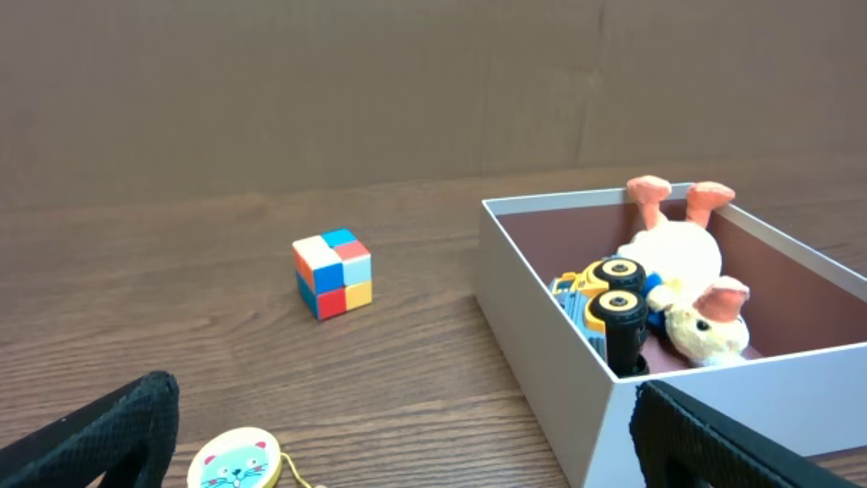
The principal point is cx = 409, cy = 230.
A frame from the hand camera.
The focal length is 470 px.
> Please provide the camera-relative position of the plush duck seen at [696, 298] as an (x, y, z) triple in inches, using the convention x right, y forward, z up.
(8.1, 13.1, -1.9)
